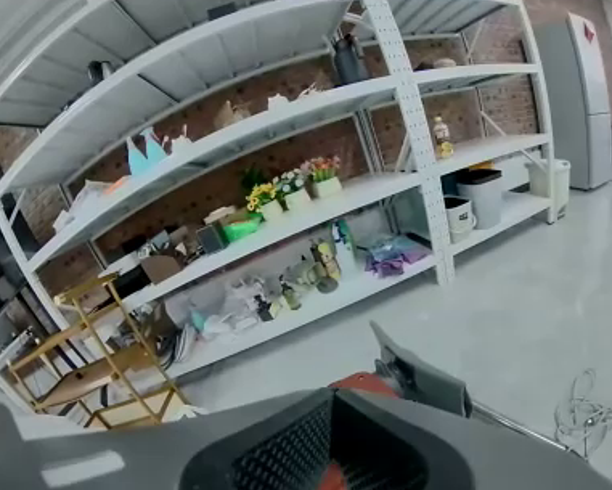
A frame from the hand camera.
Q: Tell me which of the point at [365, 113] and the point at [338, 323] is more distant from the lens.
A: The point at [365, 113]
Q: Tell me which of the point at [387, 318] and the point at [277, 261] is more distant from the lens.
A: The point at [277, 261]
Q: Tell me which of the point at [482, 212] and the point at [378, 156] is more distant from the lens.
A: The point at [378, 156]
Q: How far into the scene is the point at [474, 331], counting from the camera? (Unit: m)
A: 0.80 metres
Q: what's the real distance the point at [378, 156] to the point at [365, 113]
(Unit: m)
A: 0.28 metres
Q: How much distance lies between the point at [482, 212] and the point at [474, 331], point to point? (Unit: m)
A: 0.64 metres
